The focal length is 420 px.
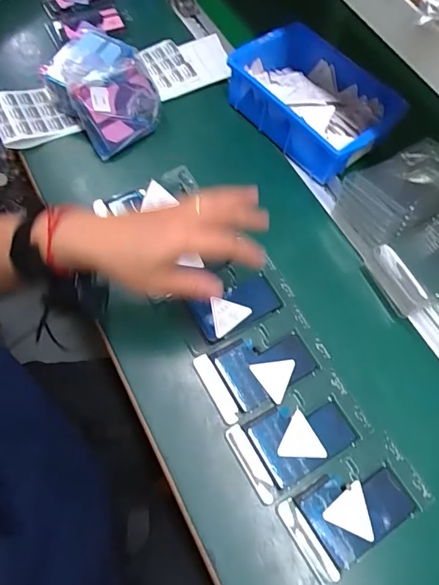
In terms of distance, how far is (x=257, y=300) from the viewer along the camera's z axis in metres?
0.45

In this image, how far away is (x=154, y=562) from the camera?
1.532 ft

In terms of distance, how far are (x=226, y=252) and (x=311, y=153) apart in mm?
223

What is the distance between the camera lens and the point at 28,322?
644mm

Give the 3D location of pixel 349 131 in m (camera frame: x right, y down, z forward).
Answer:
(0.159, -0.197, 0.519)

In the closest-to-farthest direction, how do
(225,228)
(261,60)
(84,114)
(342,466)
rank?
(225,228)
(342,466)
(84,114)
(261,60)

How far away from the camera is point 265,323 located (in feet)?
1.45

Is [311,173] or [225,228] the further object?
[311,173]

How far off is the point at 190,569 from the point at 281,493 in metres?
0.18

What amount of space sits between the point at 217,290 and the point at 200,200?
0.08 meters

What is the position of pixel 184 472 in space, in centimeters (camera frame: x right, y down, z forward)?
(-3.1, 16.5, 38.7)

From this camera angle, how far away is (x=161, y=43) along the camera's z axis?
590 mm

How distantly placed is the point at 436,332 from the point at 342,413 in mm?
143

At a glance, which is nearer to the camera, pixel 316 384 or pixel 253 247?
pixel 253 247

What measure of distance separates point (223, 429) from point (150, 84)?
415 mm

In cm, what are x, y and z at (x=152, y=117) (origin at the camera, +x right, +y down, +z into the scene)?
(-8.5, -22.2, 53.8)

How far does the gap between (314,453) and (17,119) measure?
1.698ft

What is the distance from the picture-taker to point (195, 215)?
13.87 inches

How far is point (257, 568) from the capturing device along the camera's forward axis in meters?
0.36

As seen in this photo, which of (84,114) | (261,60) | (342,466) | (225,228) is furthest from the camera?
(261,60)

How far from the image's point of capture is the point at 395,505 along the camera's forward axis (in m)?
0.38

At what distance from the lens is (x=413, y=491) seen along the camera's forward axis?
0.38 metres
